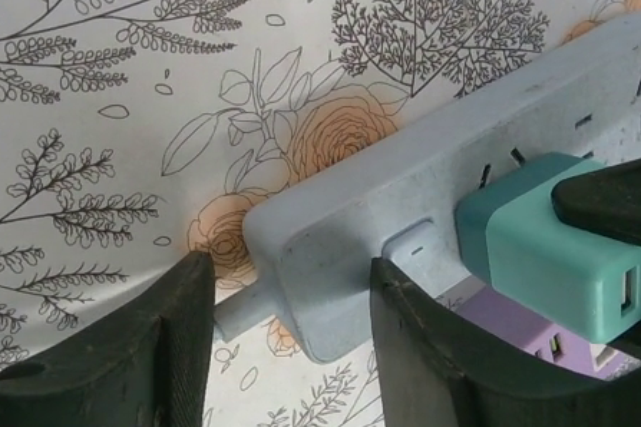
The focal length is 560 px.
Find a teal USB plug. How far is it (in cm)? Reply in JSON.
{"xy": [592, 284], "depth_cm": 12.2}
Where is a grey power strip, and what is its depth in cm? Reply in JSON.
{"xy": [614, 95], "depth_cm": 17.6}
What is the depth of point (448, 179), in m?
0.153
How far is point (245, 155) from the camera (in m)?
0.155
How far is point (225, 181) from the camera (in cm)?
15.5
